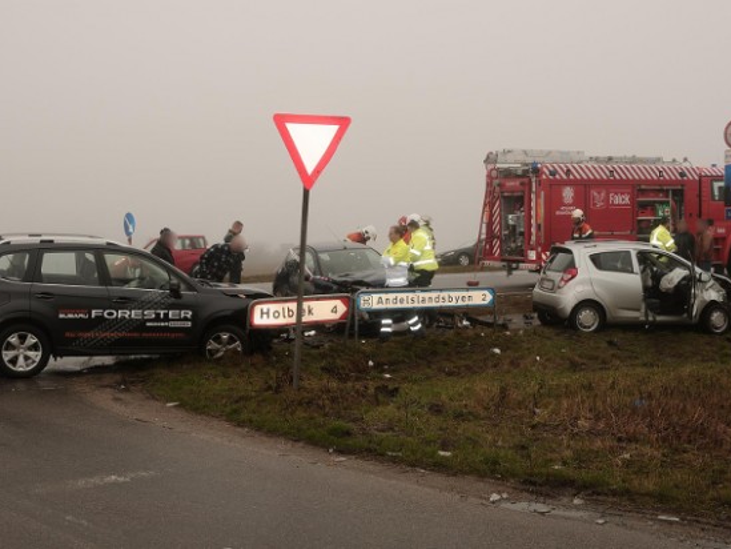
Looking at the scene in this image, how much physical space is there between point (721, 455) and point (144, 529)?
442 cm

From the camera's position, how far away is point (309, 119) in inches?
359

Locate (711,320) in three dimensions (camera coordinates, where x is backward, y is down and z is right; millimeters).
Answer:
(-14575, 715, 5384)

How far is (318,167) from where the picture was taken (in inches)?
362

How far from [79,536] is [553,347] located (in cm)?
869

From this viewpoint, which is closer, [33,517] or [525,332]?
[33,517]

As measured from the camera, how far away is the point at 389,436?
7.94m

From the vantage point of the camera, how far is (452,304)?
13.1 meters

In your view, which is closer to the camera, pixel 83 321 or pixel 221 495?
pixel 221 495

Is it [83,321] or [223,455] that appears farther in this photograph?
[83,321]

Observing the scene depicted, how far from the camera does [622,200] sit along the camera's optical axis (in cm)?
2280

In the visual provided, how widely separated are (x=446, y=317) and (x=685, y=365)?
4.05 meters

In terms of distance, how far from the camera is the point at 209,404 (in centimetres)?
947

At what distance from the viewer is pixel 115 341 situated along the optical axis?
11.2m

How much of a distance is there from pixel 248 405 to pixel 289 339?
427cm

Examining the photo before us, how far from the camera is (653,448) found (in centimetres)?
753

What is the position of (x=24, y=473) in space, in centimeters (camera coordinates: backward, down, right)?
(-680, 144, -246)

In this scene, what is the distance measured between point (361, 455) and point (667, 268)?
871cm

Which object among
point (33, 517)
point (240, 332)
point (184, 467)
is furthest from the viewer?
point (240, 332)

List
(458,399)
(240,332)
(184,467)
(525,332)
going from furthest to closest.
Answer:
1. (525,332)
2. (240,332)
3. (458,399)
4. (184,467)

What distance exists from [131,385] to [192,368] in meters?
0.77

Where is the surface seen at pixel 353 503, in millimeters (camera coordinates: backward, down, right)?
(-6227, 1515, -79)

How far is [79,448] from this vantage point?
7664mm
